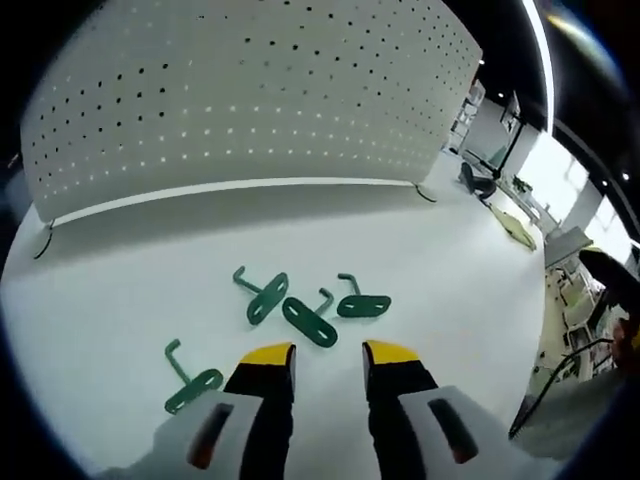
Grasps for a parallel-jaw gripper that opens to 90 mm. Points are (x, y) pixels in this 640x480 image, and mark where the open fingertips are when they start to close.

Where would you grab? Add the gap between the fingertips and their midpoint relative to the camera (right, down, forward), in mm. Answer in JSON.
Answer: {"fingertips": [[357, 282], [369, 343]], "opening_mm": 57, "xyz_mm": [31, 53, 163]}

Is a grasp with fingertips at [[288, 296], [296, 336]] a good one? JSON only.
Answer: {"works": false, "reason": "slips"}

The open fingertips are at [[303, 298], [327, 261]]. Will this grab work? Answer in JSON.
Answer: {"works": false, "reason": "misses"}

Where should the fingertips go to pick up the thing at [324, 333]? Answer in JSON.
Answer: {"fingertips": [[294, 342], [318, 311]]}

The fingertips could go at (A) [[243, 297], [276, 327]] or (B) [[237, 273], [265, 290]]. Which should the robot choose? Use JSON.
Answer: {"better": "A", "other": "finger_hits_object"}

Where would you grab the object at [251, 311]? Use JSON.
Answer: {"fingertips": [[226, 342], [301, 268]]}

